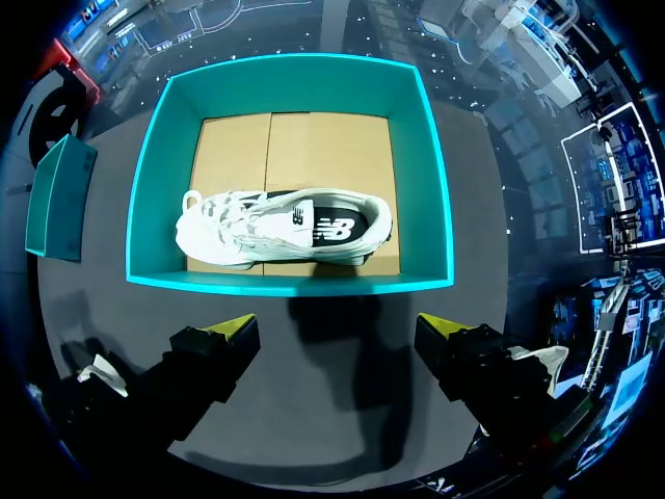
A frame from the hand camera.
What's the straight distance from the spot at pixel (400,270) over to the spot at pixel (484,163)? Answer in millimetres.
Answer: ~319 millimetres.
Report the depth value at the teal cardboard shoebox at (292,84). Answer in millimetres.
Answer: ~269 millimetres.
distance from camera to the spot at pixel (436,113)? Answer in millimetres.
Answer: ~386 millimetres.
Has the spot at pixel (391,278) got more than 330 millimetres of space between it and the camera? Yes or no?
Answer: No.
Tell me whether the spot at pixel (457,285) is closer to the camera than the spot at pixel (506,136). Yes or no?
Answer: Yes.
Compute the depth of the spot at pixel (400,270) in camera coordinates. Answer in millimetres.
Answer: ~336 millimetres.
